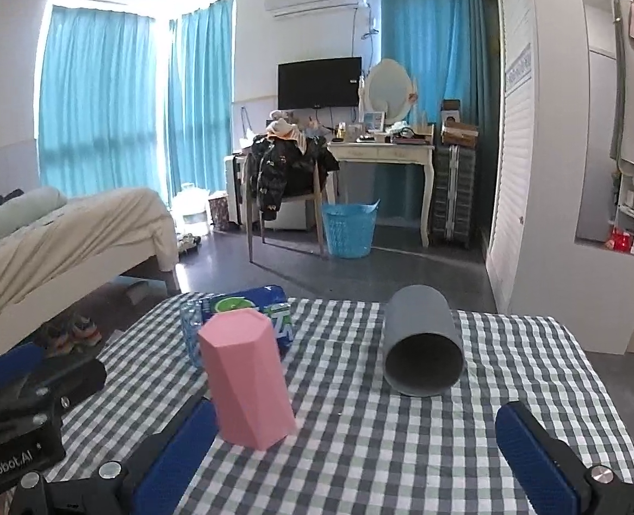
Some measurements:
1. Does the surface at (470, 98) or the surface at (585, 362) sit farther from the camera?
the surface at (470, 98)
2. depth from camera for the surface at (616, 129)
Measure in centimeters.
74 cm
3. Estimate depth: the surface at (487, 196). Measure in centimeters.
213 cm
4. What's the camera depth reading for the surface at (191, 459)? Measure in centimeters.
8 cm
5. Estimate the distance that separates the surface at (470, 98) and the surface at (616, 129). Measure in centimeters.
164 cm
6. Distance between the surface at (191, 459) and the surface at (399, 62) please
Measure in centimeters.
281 cm
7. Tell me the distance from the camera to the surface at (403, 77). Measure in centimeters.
224 cm
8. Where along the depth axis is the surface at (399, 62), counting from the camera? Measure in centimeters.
229 cm
